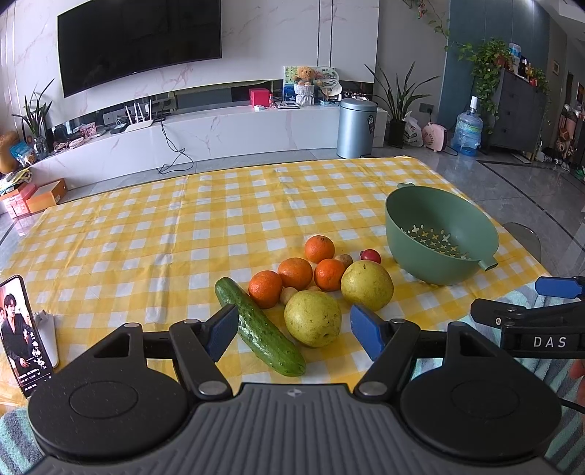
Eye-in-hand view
Question: To pick up the cucumber, how wide is it across, in cm? Leave out the unit.
Answer: 3.7

Question: which one closer to camera, the empty green colander or the cucumber?
Answer: cucumber

